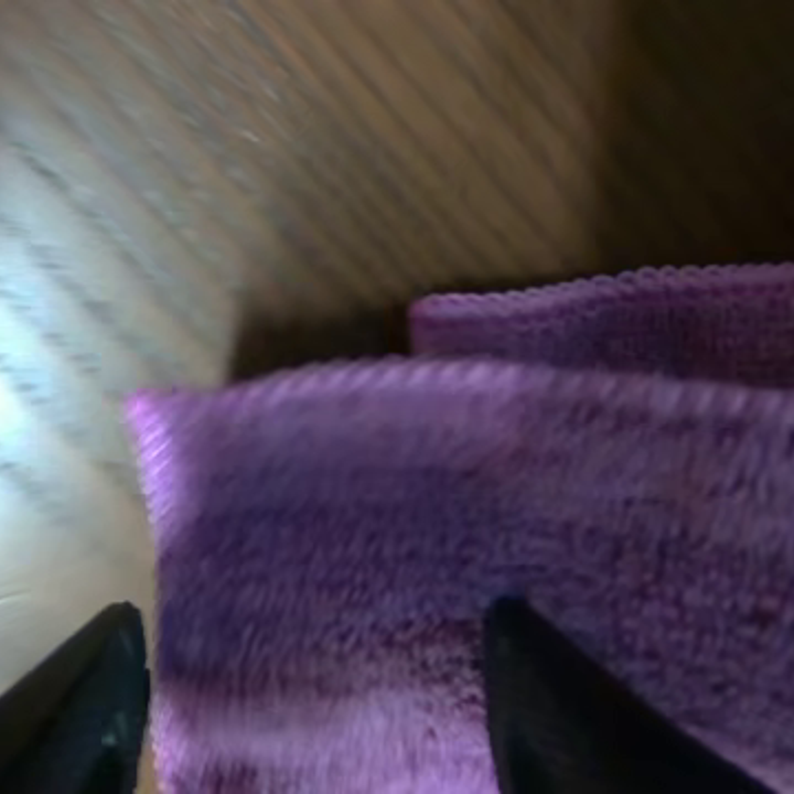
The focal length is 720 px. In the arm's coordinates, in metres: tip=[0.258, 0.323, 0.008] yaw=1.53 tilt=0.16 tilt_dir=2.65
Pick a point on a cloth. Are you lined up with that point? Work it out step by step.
Cloth: at (693, 453)
Spot straight below the gripper: (304, 652)
Error right in the image ≈ 0.050 m
Error up in the image ≈ 0.027 m
Image right, in the arm's axes = (cos(yaw), sin(yaw)) = (cos(1.53), sin(1.53)) = (0.041, 0.999)
Image up, in the arm's axes = (-sin(yaw), cos(yaw)) = (-0.999, 0.041)
Move = error right * image right + error up * image up = 0.050 * (0.041, 0.999) + 0.027 * (-0.999, 0.041) = (-0.025, 0.051) m
Goal = tip + move = (0.258, 0.323) + (-0.025, 0.051) = (0.233, 0.374) m
Length of the move = sqrt((-0.025)^2 + 0.051^2) = 0.057 m
Lined up (within 0.02 m)? 0.057 >= 0.02, so no
